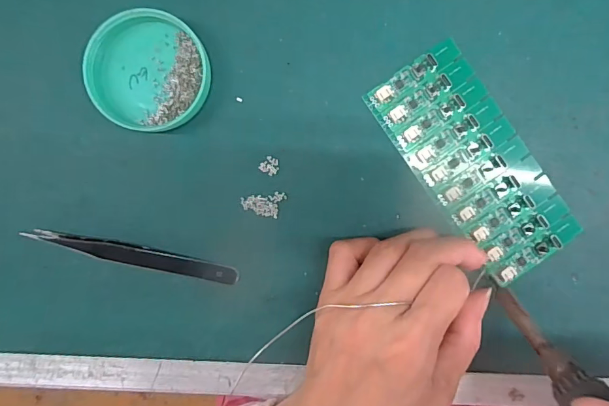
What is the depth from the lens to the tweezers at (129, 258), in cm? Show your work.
Edges: (21, 232), (238, 276)
Real size across the line of sight ≈ 12.5 cm
Size in the image = √((238 - 21)² + (276 - 232)²) = 221 px
Focal length ≈ 430 px
Distance from the camera = focal length × real size / size in the image = 430 × 12.5 / 221 = 24.3 cm
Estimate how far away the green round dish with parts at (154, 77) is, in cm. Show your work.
Edges: (81, 70), (211, 70)
Real size across the line of sight ≈ 7.3 cm
Size in the image = 211 - 81 = 130 px
Distance from the camera = focal length × real size / size in the image = 430 × 7.3 / 130 = 24.1 cm
